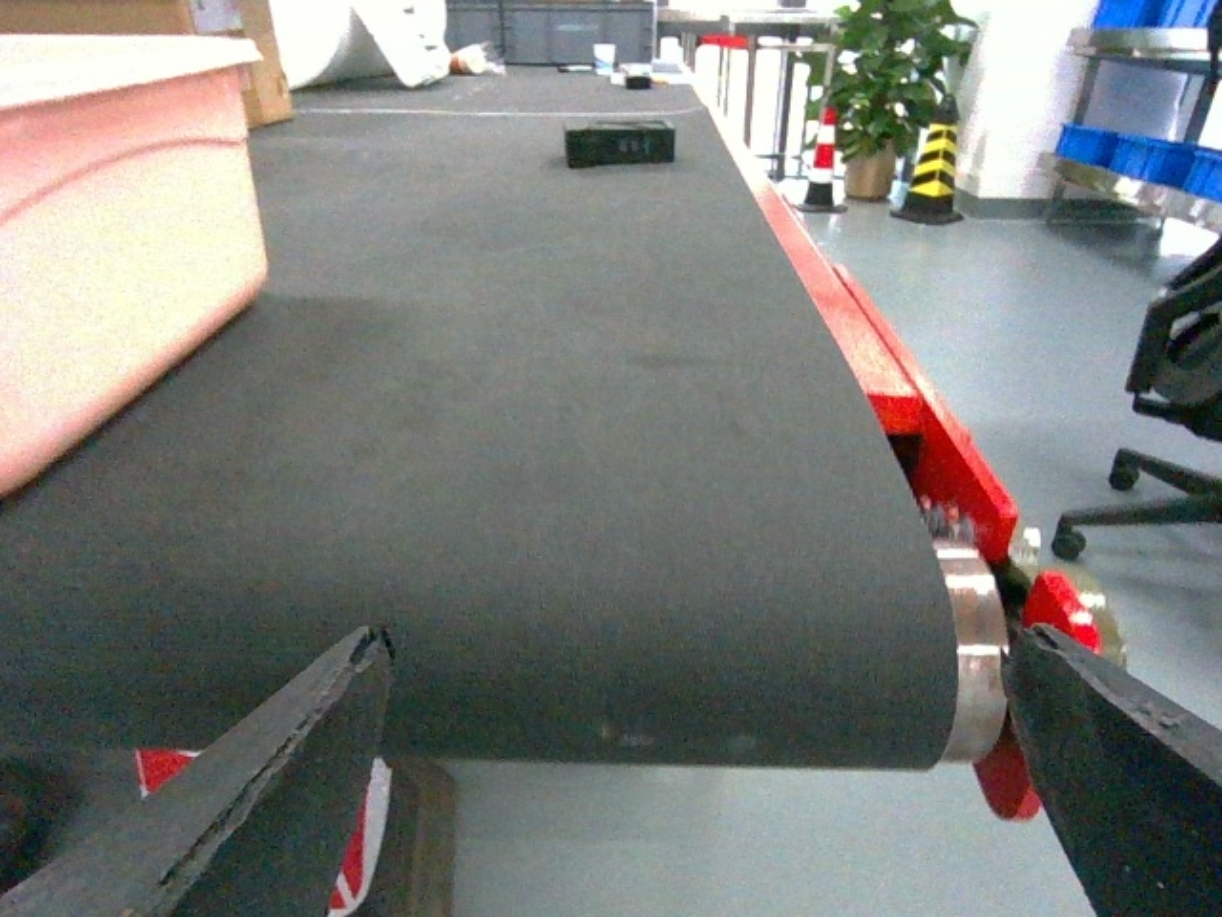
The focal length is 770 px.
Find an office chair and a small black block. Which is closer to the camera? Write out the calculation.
Office chair: at (1173, 384), depth ≈ 139.7 cm
Small black block: at (621, 140), depth ≈ 95.1 cm
Compare the depths: 95.1 < 139.7
Closer to the camera: small black block
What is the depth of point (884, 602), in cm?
27.3
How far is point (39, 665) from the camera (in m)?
0.268
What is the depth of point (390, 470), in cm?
32.5
